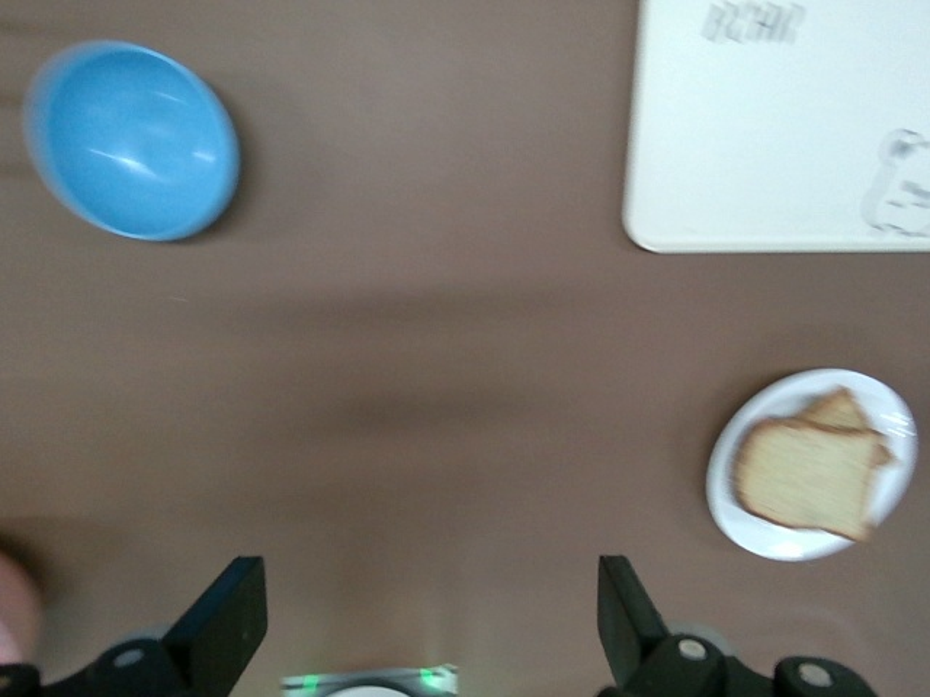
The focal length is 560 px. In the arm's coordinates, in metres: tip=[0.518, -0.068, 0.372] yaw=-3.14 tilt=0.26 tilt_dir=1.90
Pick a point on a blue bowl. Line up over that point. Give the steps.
Blue bowl: pixel (131, 138)
Spot straight below the gripper: (422, 291)
Gap right in the image ≈ -0.224 m
Gap up in the image ≈ 0.134 m
Image right, in the arm's axes = (cos(yaw), sin(yaw)) = (cos(-3.14), sin(-3.14)) = (-1.000, -0.002)
Image up, in the arm's axes = (-sin(yaw), cos(yaw)) = (0.002, -1.000)
Move = gap right × image right + gap up × image up = -0.224 × (-1.000, -0.002) + 0.134 × (0.002, -1.000) = (0.224, -0.134) m
Target = tip + move = (0.518, -0.068) + (0.224, -0.134) = (0.742, -0.202) m
Length of the move = √(0.224² + (-0.134)²) = 0.261 m
Lined up before moving (within 0.02 m)? 0.261 ≥ 0.02, so no
